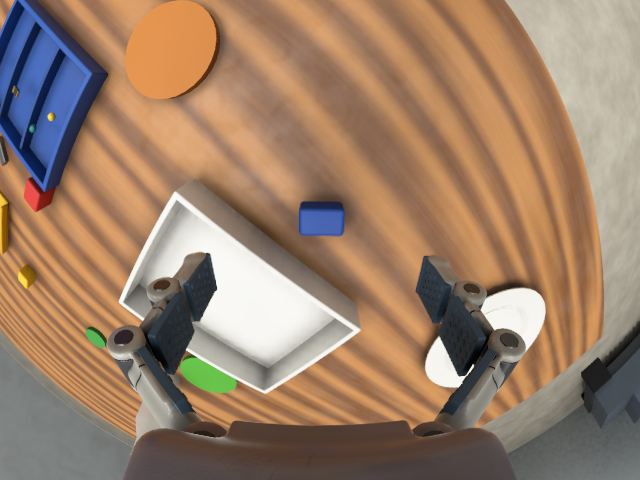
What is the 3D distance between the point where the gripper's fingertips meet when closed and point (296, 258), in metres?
0.147

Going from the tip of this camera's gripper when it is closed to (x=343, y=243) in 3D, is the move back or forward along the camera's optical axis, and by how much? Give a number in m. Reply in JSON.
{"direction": "forward", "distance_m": 0.140}

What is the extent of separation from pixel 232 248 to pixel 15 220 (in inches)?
15.87

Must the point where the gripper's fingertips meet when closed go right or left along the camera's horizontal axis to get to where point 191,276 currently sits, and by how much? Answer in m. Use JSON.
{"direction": "left", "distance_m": 0.055}

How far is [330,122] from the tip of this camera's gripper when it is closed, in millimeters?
147

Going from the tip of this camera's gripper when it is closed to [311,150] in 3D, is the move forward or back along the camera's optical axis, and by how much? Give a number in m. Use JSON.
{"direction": "forward", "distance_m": 0.098}

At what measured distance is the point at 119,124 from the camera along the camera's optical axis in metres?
0.216

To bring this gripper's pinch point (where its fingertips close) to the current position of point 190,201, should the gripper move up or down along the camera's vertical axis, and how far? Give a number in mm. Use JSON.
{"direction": "up", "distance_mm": 48}

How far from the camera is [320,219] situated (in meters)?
0.239

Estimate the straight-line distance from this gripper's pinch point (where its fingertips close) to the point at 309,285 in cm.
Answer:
12.7

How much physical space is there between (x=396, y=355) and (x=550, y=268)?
25.8cm

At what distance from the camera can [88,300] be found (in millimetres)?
318

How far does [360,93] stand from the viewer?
0.705ft

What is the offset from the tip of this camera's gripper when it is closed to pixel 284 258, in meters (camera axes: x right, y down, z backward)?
(-0.032, 0.001, -0.126)

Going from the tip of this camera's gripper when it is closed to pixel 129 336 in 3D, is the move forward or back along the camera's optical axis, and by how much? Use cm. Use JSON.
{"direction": "back", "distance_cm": 6.4}

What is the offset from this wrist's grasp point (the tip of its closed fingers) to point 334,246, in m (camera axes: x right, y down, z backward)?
(0.016, -0.010, -0.141)

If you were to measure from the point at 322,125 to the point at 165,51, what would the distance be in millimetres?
161

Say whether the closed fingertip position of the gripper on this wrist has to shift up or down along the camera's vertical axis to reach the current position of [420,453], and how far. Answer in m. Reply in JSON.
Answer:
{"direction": "down", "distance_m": 0.022}

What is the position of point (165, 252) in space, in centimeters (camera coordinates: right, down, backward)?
(-17.0, 1.4, -27.6)

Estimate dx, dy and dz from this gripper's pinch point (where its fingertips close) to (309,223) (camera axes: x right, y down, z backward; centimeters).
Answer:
(-0.8, -3.1, -10.1)
